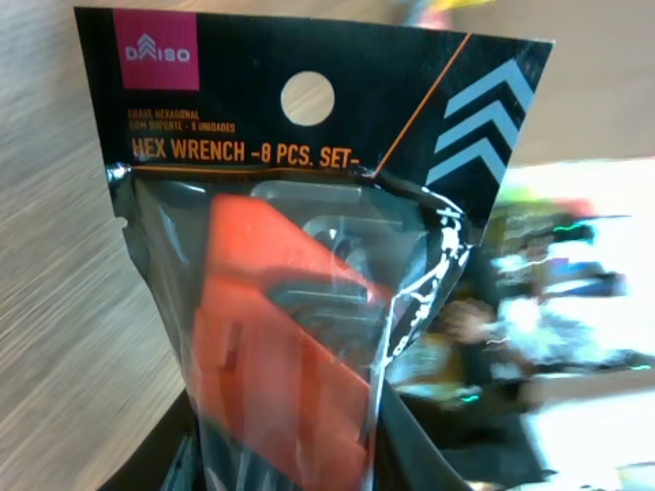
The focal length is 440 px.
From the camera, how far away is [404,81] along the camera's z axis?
0.282ft

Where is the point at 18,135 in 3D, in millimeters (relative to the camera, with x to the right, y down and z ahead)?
(-102, -36, 137)

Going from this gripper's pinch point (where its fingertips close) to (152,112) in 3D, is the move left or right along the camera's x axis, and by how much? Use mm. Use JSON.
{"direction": "left", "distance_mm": 24}

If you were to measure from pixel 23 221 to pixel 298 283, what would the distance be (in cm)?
11.5

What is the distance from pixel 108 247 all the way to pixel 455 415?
328mm

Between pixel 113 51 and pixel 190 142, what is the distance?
2.1cm

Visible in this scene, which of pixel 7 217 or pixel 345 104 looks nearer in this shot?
pixel 345 104

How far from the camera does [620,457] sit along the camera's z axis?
32.5 centimetres

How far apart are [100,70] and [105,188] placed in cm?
10.2

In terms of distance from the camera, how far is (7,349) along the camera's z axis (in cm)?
13.9

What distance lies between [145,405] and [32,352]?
0.06 meters

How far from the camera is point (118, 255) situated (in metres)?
0.18

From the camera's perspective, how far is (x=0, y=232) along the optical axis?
13.4 centimetres

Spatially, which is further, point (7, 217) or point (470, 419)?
point (470, 419)

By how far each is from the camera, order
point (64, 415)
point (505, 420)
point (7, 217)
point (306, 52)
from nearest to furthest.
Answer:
point (306, 52) → point (7, 217) → point (64, 415) → point (505, 420)

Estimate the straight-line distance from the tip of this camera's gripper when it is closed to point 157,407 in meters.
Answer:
0.14

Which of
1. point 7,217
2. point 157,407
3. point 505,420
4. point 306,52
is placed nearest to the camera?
point 306,52

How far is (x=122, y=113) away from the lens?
81mm

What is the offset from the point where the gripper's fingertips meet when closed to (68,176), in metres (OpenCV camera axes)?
(-0.085, -0.059, 0.059)

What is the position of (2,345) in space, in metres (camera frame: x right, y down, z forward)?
(-0.109, 0.034, 0.138)

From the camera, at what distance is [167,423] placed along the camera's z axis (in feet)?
0.23

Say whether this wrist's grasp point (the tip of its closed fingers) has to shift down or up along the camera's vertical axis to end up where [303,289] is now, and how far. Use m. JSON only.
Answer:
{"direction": "up", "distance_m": 0.026}

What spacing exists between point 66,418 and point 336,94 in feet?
0.52

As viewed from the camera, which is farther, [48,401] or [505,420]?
[505,420]

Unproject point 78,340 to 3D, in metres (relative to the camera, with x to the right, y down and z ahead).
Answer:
(-0.097, 0.037, 0.163)

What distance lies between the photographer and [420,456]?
2.52 inches

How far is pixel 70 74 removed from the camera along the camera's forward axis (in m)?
0.15
